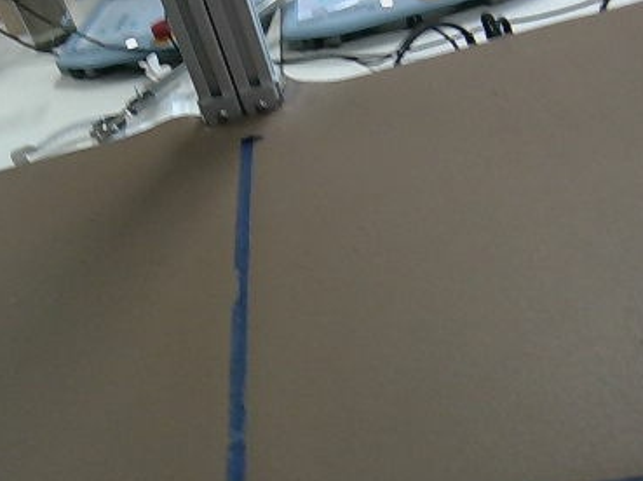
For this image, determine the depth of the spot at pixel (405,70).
590 mm
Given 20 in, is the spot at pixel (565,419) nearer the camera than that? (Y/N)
Y
